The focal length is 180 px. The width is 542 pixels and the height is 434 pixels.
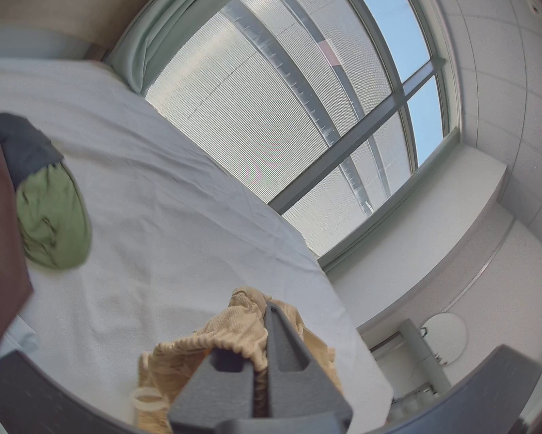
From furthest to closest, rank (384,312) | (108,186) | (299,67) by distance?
(384,312), (299,67), (108,186)

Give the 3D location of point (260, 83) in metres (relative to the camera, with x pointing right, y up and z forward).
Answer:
(-0.054, 0.837, 0.933)

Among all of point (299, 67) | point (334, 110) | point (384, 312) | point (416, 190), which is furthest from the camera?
point (416, 190)

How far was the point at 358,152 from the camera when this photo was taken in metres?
1.424

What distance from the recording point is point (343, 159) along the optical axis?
138.4 centimetres

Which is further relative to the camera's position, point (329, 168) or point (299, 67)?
point (329, 168)

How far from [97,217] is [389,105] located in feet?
6.529

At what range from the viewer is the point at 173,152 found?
580 millimetres

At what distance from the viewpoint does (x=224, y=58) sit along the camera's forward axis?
2.525 ft

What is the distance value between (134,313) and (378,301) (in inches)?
81.43

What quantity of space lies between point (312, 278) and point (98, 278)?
932mm

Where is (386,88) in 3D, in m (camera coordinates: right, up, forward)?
(1.099, 1.175, 1.243)

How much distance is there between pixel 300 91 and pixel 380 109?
82.4 centimetres

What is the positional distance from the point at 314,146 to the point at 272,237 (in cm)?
91.9

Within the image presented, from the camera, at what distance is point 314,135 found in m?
1.311

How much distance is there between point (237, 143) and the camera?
3.720ft

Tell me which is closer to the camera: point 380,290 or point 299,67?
point 299,67

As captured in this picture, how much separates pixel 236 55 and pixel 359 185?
1.518m

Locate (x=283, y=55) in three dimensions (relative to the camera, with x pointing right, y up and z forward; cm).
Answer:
(9.9, 101.3, 86.4)

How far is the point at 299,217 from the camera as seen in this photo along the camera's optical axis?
64.00 inches

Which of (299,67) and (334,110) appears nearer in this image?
(299,67)

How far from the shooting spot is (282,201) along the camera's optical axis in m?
1.500

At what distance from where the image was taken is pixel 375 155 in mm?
1517
